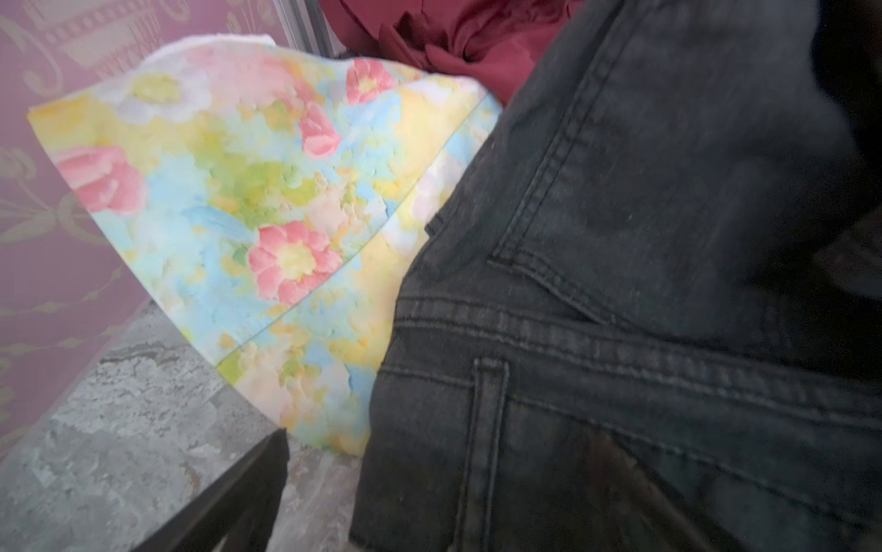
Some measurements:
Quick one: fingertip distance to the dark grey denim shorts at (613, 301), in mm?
Around 85 millimetres
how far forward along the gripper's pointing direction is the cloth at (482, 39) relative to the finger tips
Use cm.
Around 28.4 centimetres
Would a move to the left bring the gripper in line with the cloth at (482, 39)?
No
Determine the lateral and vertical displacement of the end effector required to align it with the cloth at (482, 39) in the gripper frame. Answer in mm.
Right: 46 millimetres; up: 139 millimetres
